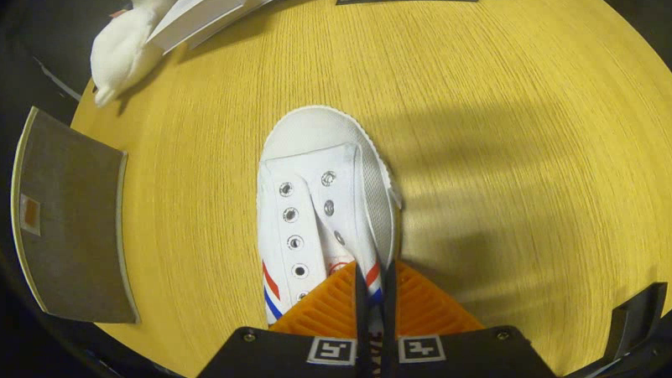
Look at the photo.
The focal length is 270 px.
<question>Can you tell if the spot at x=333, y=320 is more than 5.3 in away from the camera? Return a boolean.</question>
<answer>False</answer>
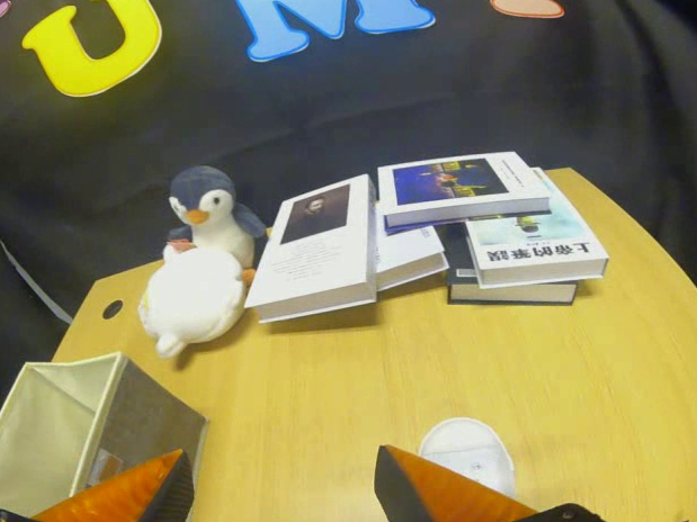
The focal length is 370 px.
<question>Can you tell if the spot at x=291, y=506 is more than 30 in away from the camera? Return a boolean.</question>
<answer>False</answer>
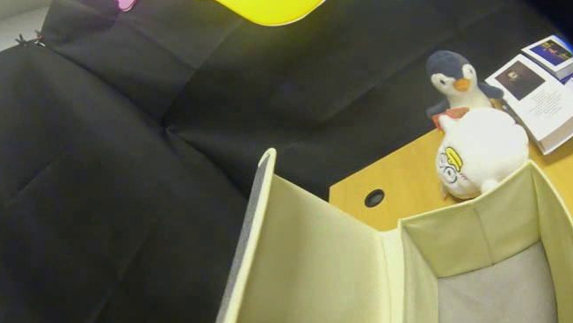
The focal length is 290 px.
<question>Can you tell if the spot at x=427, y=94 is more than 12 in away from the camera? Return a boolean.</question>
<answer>True</answer>
